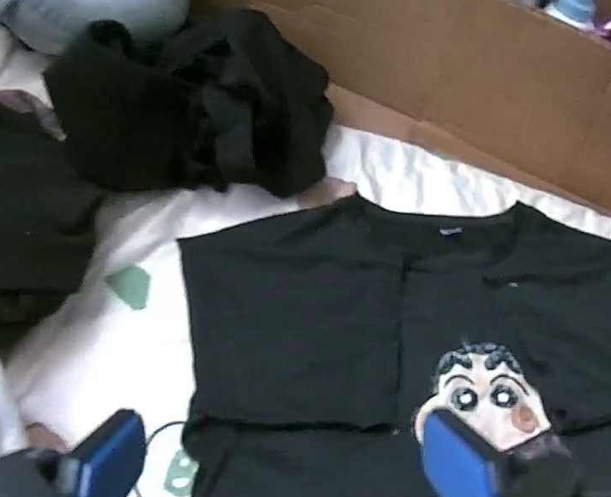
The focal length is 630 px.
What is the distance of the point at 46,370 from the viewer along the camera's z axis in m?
0.53

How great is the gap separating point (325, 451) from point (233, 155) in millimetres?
308

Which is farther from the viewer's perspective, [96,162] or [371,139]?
[371,139]

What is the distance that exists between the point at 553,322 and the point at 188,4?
1.988ft

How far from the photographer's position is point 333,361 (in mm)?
568

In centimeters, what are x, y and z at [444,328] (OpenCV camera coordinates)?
(14.0, 7.9, 61.2)

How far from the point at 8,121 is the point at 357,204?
1.268 feet

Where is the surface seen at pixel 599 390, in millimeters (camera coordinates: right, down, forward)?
(306, 144, 584)

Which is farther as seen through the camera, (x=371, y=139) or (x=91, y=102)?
(x=371, y=139)

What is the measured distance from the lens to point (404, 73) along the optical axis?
787mm

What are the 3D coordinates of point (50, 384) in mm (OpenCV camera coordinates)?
(-229, 122, 518)

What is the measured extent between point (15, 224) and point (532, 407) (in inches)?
20.18

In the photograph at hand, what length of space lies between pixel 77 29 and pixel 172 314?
1.200 feet

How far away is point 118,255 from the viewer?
0.61 m

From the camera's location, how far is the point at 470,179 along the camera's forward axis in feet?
2.49

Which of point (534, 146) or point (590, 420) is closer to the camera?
point (590, 420)

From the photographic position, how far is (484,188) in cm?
75.1

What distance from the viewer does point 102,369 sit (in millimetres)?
537

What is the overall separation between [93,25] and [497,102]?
0.49 metres

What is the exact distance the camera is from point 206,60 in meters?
0.67

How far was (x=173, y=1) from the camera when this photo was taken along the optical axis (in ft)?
2.47
